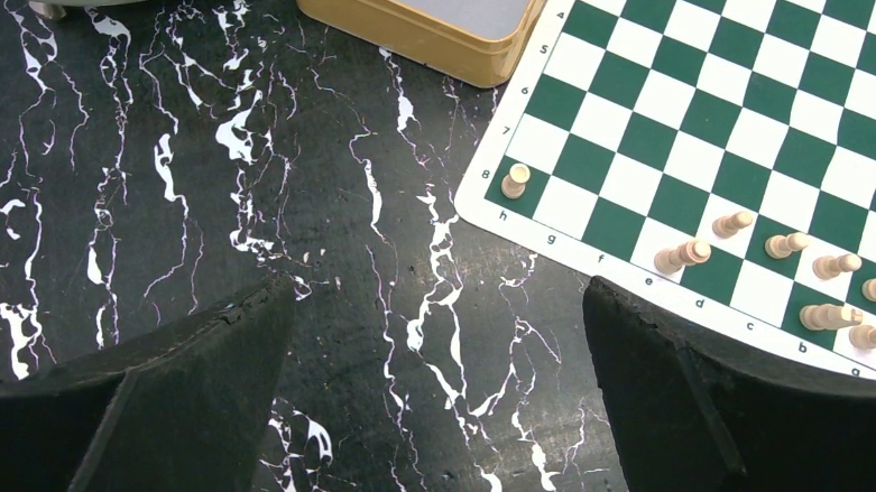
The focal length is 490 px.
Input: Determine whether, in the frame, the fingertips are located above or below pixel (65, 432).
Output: The fingertips appear above pixel (65, 432) in the frame.
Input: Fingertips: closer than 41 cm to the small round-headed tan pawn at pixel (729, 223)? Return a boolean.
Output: True
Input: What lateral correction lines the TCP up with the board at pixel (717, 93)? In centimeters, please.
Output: Best guess: 21.0 cm right.
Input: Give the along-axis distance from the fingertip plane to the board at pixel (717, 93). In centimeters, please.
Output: Something like 23.2 cm.
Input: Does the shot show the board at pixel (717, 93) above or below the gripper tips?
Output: In the shot, the board at pixel (717, 93) is above the gripper tips.
